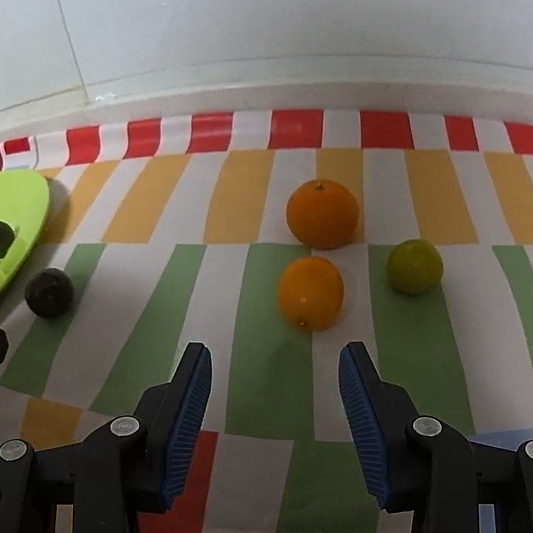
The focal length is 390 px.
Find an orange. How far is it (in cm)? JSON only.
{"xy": [309, 291], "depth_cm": 17.5}
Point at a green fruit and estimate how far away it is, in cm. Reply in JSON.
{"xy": [414, 265], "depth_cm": 18.5}
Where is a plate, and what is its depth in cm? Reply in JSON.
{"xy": [14, 197], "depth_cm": 28.8}
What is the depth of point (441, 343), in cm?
17.3
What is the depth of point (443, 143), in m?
0.29
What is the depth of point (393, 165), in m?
0.28
